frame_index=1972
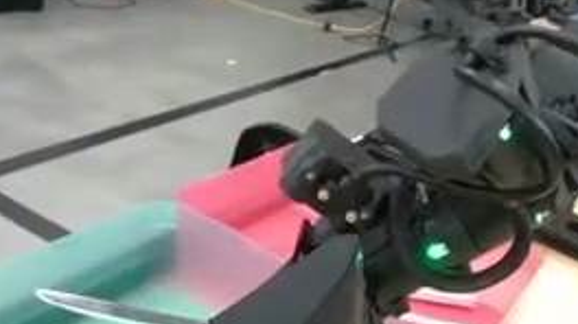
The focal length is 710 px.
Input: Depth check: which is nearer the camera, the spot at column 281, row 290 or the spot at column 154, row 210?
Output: The spot at column 281, row 290
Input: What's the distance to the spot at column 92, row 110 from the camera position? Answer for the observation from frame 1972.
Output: 263.0cm
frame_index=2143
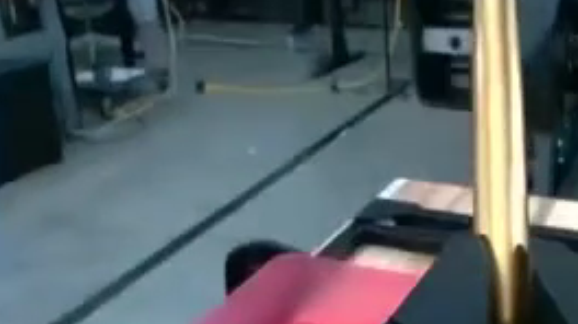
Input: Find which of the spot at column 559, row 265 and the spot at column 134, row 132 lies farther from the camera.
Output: The spot at column 134, row 132
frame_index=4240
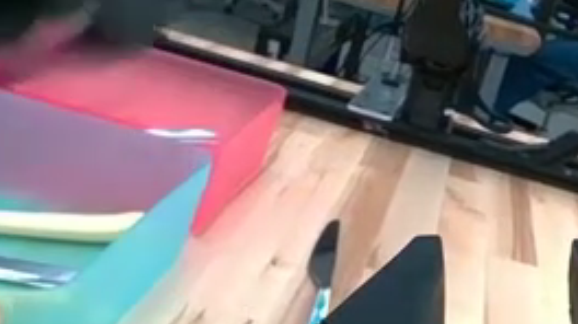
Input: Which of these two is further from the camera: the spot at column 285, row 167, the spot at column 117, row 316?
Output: The spot at column 285, row 167
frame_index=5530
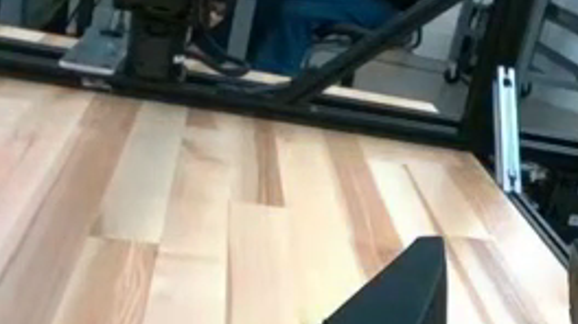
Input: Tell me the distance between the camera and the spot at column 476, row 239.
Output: 57.8cm
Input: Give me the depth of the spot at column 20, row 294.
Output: 41.8cm
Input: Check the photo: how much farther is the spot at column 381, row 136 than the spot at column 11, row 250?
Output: 32.8cm
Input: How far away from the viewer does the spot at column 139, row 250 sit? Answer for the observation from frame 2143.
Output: 260.2cm
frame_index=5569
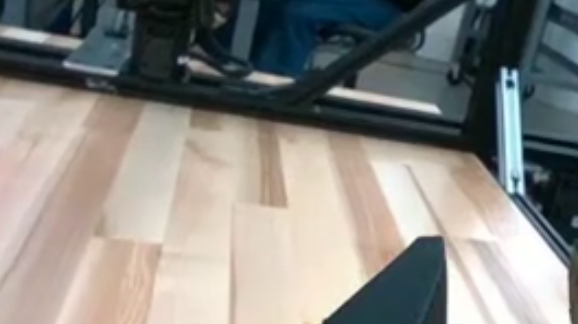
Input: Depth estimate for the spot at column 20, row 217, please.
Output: 49.3cm
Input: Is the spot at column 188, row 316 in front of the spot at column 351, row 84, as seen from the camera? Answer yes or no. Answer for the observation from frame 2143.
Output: Yes
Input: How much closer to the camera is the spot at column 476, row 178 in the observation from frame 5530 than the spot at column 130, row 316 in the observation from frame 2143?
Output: 150.5cm
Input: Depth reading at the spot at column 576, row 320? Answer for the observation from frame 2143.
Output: 7.1cm
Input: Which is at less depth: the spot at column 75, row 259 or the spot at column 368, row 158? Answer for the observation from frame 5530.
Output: The spot at column 75, row 259
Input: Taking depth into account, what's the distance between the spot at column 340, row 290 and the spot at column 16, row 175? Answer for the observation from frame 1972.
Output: 221.1cm
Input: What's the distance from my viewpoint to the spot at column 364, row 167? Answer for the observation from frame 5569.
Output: 69.2cm
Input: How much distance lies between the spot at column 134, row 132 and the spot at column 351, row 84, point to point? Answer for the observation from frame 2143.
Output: 127.5cm
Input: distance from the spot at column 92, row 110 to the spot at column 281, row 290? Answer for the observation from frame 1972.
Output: 263.3cm
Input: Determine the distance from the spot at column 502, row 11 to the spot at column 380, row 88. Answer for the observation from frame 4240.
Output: 135.1cm
